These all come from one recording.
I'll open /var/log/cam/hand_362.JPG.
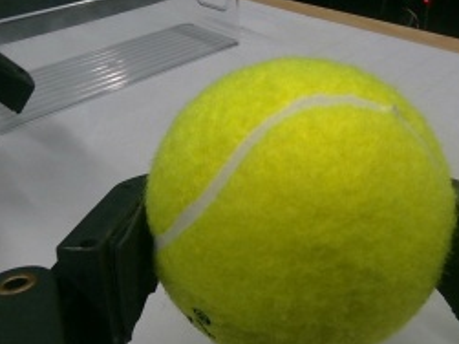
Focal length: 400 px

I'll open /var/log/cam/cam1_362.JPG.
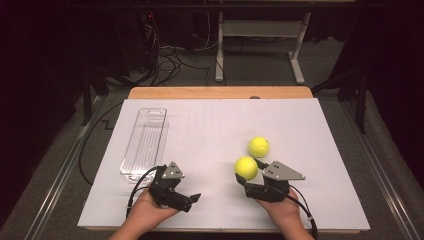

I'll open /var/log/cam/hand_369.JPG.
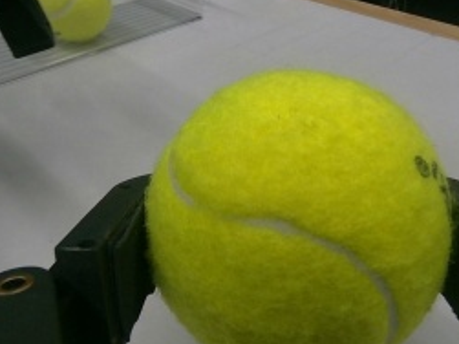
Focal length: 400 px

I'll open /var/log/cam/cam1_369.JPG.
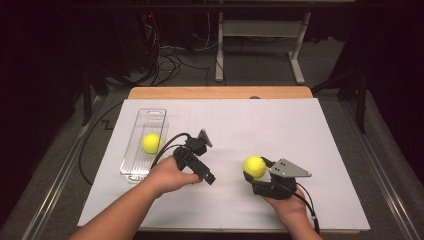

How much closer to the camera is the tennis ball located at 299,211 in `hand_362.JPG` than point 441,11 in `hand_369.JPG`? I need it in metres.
1.466 metres

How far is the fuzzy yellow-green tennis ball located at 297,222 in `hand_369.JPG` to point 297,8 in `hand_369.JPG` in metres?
0.431 metres

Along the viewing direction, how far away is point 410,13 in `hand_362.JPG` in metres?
1.655 metres

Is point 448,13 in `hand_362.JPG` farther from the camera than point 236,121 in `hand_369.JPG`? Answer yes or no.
yes

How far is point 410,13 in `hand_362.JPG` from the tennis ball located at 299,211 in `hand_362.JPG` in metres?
1.900 metres

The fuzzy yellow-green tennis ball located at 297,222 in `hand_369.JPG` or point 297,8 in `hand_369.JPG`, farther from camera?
point 297,8 in `hand_369.JPG`

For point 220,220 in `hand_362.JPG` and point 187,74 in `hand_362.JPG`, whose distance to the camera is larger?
point 187,74 in `hand_362.JPG`

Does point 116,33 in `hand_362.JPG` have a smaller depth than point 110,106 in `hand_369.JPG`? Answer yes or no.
no

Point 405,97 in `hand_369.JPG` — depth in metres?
0.284 metres

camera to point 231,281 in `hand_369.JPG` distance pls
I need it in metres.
0.054 metres

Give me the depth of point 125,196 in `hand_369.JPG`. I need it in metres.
0.086 metres

